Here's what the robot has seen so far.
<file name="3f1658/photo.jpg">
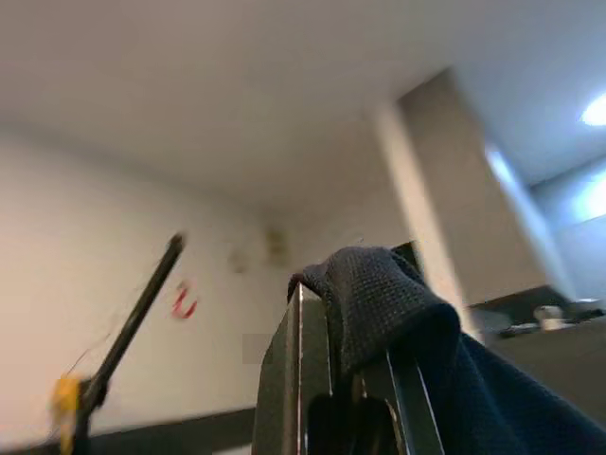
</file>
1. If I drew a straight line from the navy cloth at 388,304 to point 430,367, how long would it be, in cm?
My estimate is 1.6 centimetres.
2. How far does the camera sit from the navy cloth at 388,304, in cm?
I'd estimate 7.3 centimetres.
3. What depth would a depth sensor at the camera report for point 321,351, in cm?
That's 7.4 centimetres.
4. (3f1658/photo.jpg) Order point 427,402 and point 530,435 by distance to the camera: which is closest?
Should be point 427,402.
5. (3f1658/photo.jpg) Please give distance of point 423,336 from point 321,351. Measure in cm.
About 2.0 centimetres apart.
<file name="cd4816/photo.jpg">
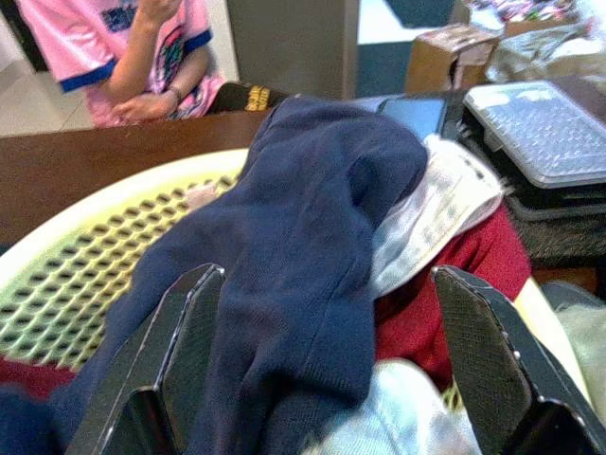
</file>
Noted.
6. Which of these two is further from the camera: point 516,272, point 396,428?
It would be point 516,272.
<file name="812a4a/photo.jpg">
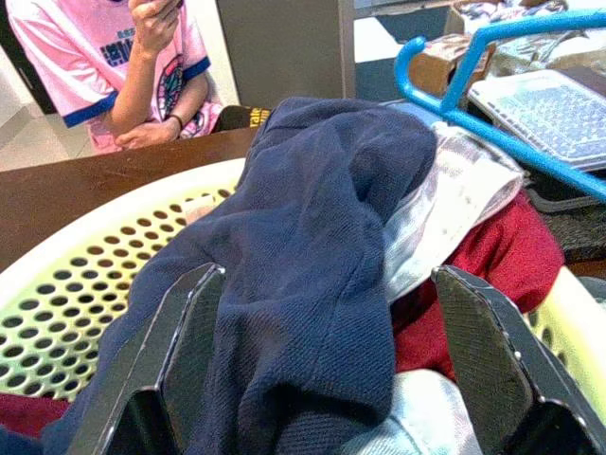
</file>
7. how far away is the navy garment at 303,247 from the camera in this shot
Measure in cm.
About 15.7 centimetres from the camera.
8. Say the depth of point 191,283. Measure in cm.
Approximately 9.6 centimetres.
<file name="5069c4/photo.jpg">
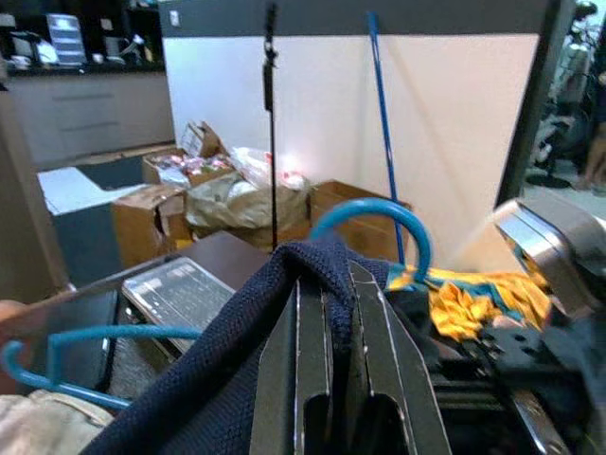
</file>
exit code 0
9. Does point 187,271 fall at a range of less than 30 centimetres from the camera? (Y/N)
N
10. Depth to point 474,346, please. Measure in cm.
About 18.5 centimetres.
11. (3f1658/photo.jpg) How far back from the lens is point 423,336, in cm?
It's roughly 7.4 centimetres from the lens.
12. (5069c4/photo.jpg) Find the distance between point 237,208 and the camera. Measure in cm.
Close to 161.6 centimetres.
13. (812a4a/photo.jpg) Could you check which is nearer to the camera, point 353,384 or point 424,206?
Going with point 353,384.
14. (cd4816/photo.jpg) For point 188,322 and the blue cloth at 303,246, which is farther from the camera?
Looks like the blue cloth at 303,246.
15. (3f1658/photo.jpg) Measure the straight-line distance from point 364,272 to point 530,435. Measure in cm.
Just about 6.1 centimetres.
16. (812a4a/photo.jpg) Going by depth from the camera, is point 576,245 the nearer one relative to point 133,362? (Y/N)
N
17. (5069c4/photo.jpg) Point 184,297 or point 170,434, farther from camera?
I think point 184,297.
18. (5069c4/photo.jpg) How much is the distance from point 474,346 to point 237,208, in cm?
The distance is about 148.5 centimetres.
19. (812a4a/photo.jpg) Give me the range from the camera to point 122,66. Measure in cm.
I'd say 87.5 centimetres.
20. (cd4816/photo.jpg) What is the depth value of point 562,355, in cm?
16.0 centimetres or so.
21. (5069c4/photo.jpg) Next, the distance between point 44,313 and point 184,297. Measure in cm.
Close to 19.2 centimetres.
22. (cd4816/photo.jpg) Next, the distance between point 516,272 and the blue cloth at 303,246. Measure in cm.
~10.2 centimetres
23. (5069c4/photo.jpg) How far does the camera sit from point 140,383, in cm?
Point 140,383 sits about 37.7 centimetres away.
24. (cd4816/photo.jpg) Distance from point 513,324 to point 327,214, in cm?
That's roughly 10.4 centimetres.
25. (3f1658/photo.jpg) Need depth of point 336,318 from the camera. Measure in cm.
8.1 centimetres.
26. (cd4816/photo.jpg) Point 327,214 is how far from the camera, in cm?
It's roughly 17.6 centimetres from the lens.
